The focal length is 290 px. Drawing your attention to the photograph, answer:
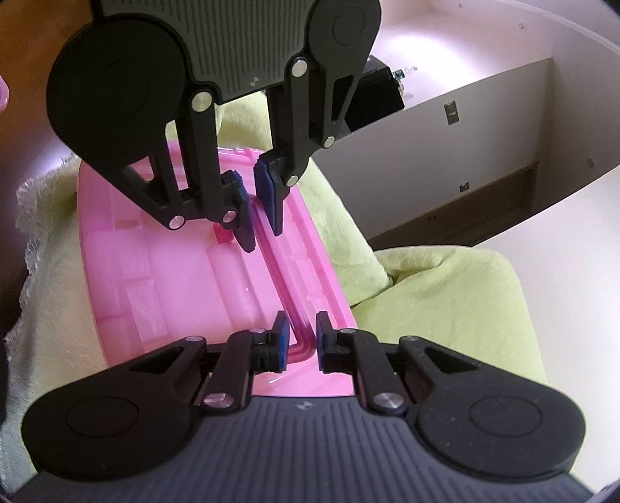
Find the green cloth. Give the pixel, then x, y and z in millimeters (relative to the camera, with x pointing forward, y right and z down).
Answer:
(446, 301), at (567, 311, 119)

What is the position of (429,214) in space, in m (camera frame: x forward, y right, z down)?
(2.334, 1.092, -0.283)

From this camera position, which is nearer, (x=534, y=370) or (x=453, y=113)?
(x=534, y=370)

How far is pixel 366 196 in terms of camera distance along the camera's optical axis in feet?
6.973

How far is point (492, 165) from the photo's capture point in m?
1.972

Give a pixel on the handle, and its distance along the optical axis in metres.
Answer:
[289,293], 0.153 metres

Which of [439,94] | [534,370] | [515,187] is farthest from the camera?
[515,187]

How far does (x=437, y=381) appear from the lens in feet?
0.198

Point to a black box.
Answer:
(382, 90)

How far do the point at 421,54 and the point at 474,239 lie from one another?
1.772 m

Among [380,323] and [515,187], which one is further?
[515,187]

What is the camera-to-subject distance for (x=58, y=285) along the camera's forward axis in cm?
17.9

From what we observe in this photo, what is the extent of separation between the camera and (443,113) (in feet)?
5.252

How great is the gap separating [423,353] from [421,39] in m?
2.978

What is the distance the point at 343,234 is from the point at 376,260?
0.523 ft

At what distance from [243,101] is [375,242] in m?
2.309

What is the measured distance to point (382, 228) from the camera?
95.71 inches

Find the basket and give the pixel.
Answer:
[173,271]

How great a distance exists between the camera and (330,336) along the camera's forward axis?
0.356 ft

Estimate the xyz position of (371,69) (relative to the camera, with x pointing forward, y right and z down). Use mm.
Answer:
(1414, 396, -1033)

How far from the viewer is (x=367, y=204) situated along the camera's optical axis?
2.190m
